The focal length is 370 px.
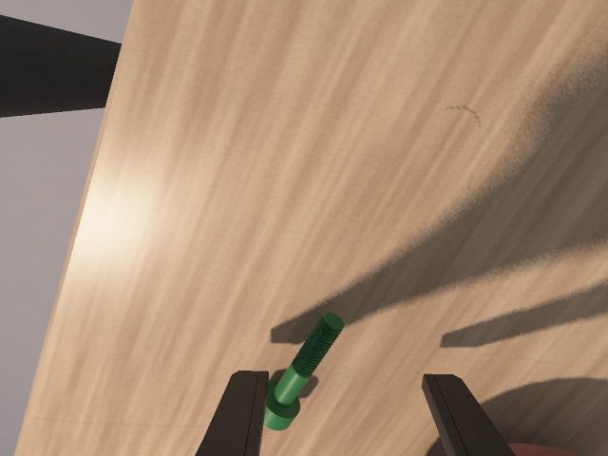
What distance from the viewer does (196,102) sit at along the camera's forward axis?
7.7cm

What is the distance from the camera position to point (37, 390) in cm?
10.5

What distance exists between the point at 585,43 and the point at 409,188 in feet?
0.140

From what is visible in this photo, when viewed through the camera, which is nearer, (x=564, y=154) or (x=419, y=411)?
(x=564, y=154)

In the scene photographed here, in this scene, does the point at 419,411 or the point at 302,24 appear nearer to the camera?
the point at 302,24

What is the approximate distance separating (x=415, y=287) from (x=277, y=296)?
34 millimetres

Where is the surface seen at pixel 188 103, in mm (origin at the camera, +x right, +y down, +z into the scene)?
(-24, -26, 77)

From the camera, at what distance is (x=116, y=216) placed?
0.086m

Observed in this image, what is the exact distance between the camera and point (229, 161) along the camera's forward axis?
8.1 centimetres

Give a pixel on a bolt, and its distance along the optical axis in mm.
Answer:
(299, 373), 91 mm

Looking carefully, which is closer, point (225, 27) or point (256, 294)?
point (225, 27)

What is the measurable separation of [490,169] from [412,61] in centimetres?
2.9

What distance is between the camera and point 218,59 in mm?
74

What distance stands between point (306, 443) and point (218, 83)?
0.102 meters

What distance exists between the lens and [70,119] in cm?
85.3

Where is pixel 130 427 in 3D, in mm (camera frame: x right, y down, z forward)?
(-52, 60, 110)

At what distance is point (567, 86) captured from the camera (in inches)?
2.94

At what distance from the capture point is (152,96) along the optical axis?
0.251 ft
